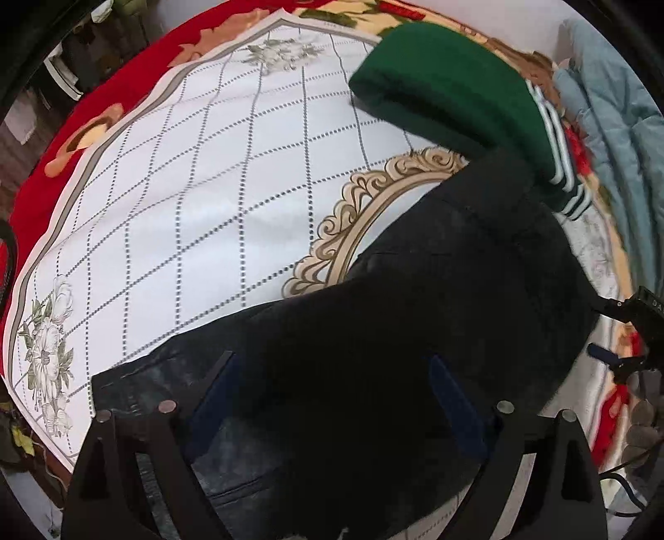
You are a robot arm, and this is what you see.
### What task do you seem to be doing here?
Handling or folding clothes

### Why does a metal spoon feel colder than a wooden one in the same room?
Metal conducts heat away from your skin faster than wood does.

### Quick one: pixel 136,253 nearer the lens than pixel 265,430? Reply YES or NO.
NO

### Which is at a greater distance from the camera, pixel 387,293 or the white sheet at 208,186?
The farther one is the white sheet at 208,186.

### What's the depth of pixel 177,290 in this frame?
Its depth is about 16.1 cm.

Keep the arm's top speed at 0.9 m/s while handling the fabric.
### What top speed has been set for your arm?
The arm's top speed is set to 0.9 m/s.

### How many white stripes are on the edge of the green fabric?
Three

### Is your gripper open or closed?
Open

